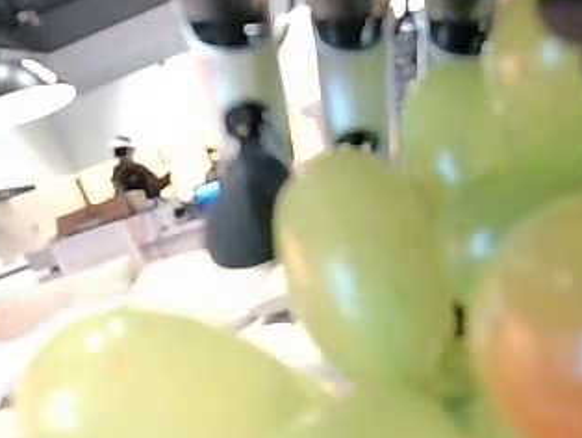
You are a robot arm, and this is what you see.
The camera is separated from point x=223, y=240 by 13.1 cm.
Point x=115, y=316 lies at roughly 7.5 cm from the camera.
The distance between the lens and point x=50, y=359 is 7.3 cm.
